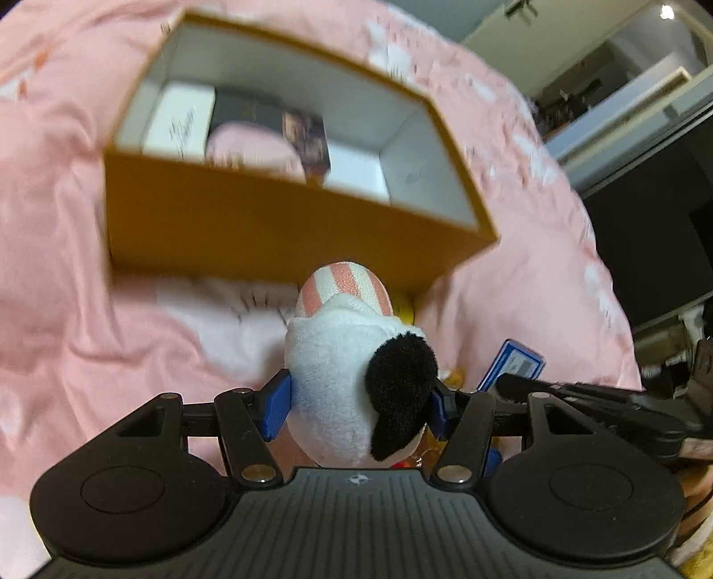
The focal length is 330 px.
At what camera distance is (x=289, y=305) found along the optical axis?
0.852 ft

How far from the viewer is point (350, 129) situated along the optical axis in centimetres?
36.0

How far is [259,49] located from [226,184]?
0.677ft

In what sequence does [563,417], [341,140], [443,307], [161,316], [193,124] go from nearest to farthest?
1. [563,417]
2. [161,316]
3. [193,124]
4. [443,307]
5. [341,140]

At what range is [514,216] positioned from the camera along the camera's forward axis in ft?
1.203

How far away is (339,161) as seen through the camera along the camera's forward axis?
0.362m

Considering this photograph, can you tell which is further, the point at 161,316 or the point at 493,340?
the point at 493,340

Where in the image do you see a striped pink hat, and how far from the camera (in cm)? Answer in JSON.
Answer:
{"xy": [346, 281], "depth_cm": 16.3}

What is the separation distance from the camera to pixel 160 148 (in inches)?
8.18

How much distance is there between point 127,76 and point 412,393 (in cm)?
33.1

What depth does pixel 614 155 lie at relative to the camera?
1517 mm

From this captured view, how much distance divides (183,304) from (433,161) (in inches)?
11.50

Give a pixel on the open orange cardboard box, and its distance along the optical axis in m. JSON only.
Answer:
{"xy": [285, 222], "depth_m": 0.189}

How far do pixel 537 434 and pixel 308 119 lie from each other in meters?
0.366

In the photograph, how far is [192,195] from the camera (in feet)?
0.505

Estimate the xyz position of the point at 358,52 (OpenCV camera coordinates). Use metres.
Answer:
(-0.013, -0.350, 0.379)

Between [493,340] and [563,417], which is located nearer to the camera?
[563,417]

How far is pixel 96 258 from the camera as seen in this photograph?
6.30 inches

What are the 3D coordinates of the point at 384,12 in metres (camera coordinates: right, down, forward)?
(0.031, -0.535, 0.449)
